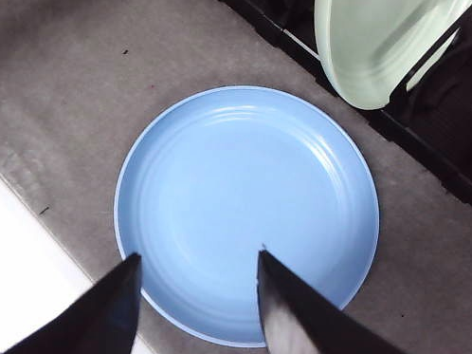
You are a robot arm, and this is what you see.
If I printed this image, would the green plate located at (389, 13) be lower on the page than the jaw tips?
no
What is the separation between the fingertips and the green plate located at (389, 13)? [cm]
roughly 29.9 centimeters
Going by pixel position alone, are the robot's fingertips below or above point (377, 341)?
above
